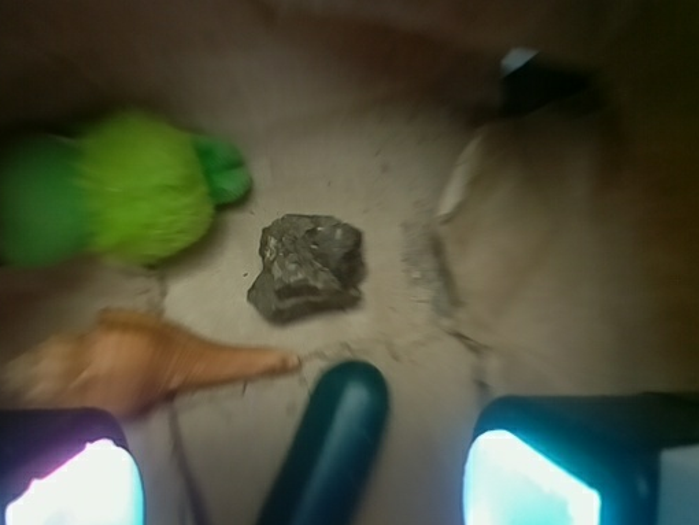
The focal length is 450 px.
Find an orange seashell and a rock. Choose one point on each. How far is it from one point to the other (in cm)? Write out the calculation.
Orange seashell: pixel (136, 359), depth ≈ 12.6 cm
Rock: pixel (313, 273), depth ≈ 12.9 cm
Offset across the image ≈ 5.5 cm
Depth offset = 12.9 − 12.6 = 0.3 cm
Total distance = √(offset across the image² + depth offset²) = √(5.5² + 0.3²) = 5.5 cm
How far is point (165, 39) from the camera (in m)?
0.13
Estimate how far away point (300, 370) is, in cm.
15.1
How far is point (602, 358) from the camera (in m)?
0.15
